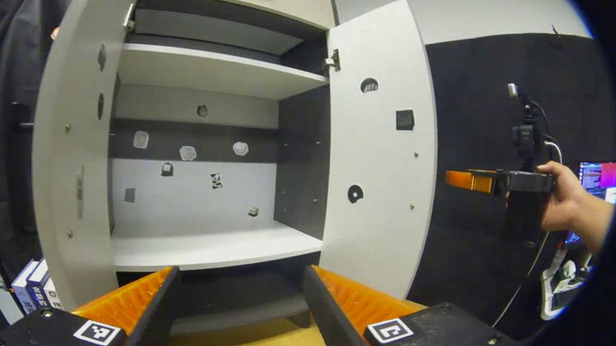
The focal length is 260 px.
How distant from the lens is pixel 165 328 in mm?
89

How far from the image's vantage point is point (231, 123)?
68.1 centimetres

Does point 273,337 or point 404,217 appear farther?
point 273,337

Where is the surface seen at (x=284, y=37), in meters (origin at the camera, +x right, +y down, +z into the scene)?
(-0.041, -0.418, 0.605)

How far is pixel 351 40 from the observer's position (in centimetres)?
49.8

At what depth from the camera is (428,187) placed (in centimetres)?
38.5

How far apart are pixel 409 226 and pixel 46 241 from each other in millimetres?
465

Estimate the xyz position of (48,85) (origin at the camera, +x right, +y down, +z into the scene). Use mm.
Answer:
(-158, -63, 86)

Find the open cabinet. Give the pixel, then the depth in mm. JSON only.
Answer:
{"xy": [211, 187], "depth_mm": 666}

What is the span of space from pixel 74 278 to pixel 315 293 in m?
0.18

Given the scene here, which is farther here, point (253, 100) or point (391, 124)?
point (253, 100)

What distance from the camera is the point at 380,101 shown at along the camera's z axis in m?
0.46

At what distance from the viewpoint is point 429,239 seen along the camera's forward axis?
1095mm

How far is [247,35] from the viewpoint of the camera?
58.0cm

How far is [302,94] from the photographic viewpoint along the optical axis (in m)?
0.67

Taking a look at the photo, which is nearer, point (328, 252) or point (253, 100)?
point (328, 252)

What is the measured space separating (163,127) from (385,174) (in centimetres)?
54.3

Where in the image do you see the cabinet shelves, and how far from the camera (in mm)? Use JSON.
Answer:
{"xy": [211, 247], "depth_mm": 505}

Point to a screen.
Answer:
[601,175]

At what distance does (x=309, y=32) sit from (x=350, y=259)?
0.61 meters
